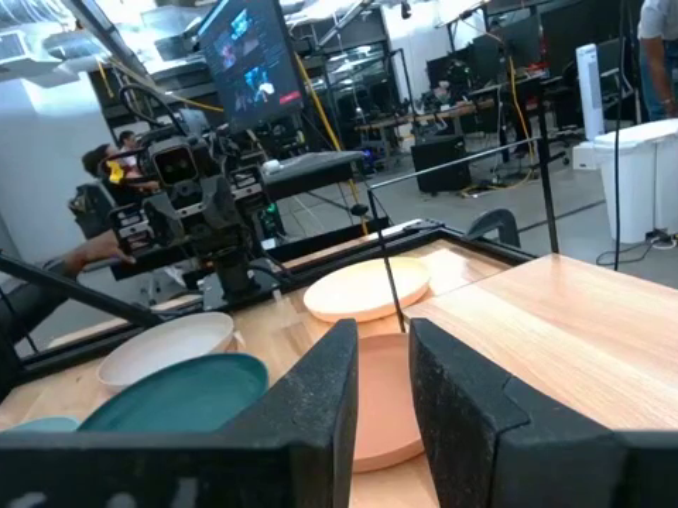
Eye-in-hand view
Input: In a straight line, is the dark teal plate located at (192, 395) within 100cm of where the gripper's fingertips are?
Output: yes
Input: Relative position in the image: is the orange plate located at (390, 442) right or left of the dark teal plate located at (192, 395)?
Output: right
Input: Down or up in the image: which way moves the gripper toward the orange plate located at (390, 442)?
Output: down
